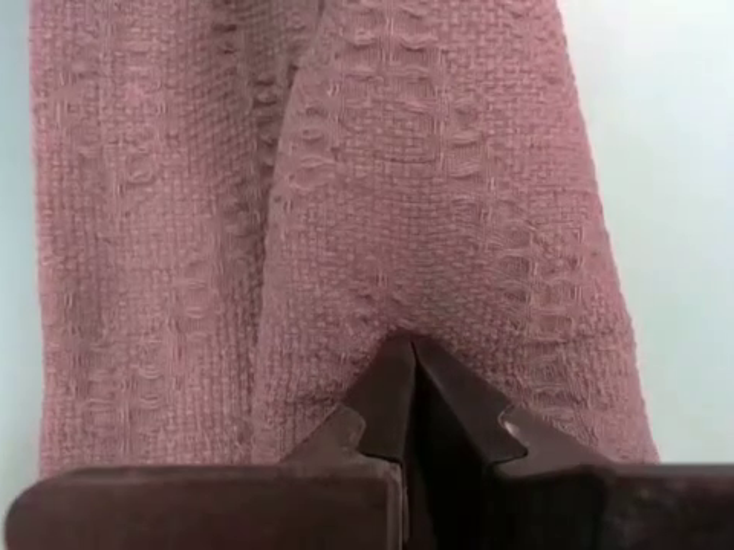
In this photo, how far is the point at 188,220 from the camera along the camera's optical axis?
4.78 inches

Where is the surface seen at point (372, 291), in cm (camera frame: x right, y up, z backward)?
(0.1, -0.4, -11.2)

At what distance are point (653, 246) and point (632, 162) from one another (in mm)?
25

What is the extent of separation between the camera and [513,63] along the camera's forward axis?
113mm

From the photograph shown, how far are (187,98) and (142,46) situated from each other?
0.050ft

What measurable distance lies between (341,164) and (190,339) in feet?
0.184

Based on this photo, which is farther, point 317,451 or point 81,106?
point 81,106

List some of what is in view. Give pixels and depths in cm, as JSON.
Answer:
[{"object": "cloth", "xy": [328, 229], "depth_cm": 11.2}]

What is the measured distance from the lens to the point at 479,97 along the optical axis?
0.366ft

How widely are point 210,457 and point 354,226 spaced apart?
65 mm

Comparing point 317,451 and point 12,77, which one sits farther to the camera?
point 12,77

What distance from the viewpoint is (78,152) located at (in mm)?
118

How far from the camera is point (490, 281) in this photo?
110 millimetres

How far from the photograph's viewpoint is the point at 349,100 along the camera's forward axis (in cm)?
11.2

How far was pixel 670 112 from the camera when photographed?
0.475 ft

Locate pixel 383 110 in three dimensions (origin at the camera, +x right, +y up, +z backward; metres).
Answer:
(0.004, 0.037, -0.111)

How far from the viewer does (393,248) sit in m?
0.112
